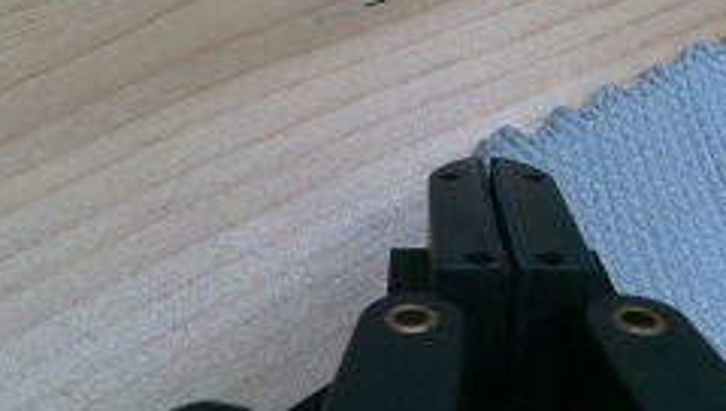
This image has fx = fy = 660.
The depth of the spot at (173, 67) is 5.1 inches.
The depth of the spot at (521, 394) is 3.1 inches.
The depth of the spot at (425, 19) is 5.5 inches.
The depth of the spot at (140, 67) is 5.1 inches.
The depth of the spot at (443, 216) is 3.4 inches.
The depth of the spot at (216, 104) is 5.0 inches.
